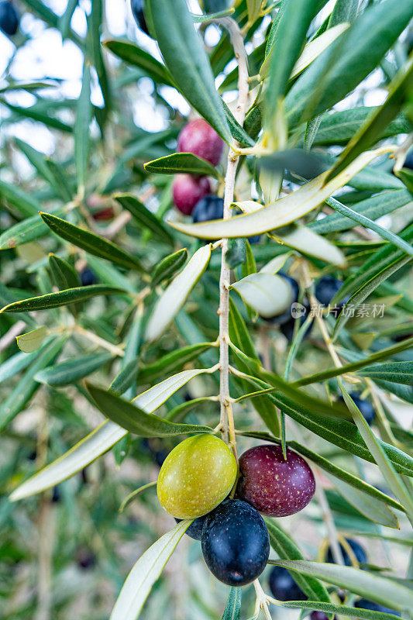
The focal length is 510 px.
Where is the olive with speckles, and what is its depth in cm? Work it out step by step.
Position in the image: (196, 477)
Edges: (169, 513), (222, 441)
Size in the image = √((222 - 169)² + (513 - 441)²) = 89 px
True size ≈ 2.3 cm
Distance from the camera = focal length × true size / size in the image = 510 × 2.3 / 89 = 13.2 cm
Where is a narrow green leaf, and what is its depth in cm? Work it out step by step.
Position in the image: (280, 207)
Edges: (184, 232), (384, 151)
Size in the image = √((384 - 184)² + (232 - 151)²) = 216 px
True size ≈ 4.7 cm
Distance from the camera = focal length × true size / size in the image = 510 × 4.7 / 216 = 11.1 cm
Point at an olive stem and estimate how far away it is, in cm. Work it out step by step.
Position in the image: (227, 213)
Edges: (224, 439), (236, 24)
Size in the image = √((236 - 224)² + (439 - 24)²) = 415 px
True size ≈ 12.0 cm
Distance from the camera = focal length × true size / size in the image = 510 × 12.0 / 415 = 14.7 cm
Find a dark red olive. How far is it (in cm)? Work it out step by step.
Position in the image: (275, 480)
Edges: (239, 463), (311, 498)
Size in the image = √((311 - 239)² + (498 - 463)²) = 80 px
True size ≈ 2.3 cm
Distance from the camera = focal length × true size / size in the image = 510 × 2.3 / 80 = 14.7 cm
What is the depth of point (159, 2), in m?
0.112
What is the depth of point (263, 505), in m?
0.145
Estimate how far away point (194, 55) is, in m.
0.124
